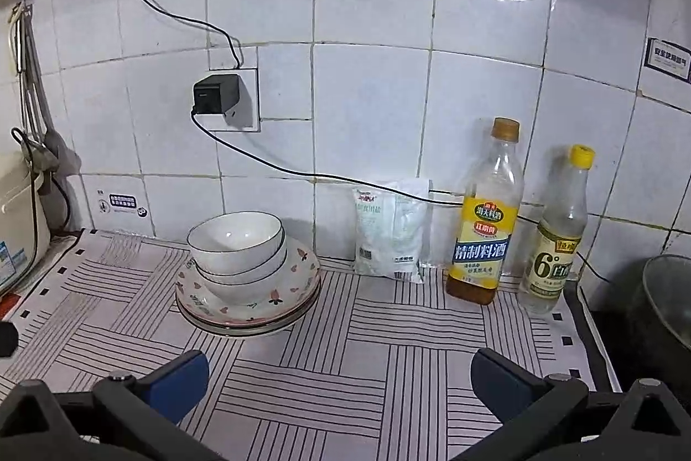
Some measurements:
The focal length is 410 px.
Answer down or up: on screen, which way is the wall socket from the yellow-labelled oil bottle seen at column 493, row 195? Return JSON.
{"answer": "up"}
Is the white plastic bag seen at column 389, row 220 on the right-hand or left-hand side of the yellow-labelled oil bottle in this picture? Return JSON.
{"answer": "left"}
Does the wall socket need to move down or up in the image so that it reaches the white plastic bag seen at column 389, row 220? Return JSON.
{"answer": "down"}
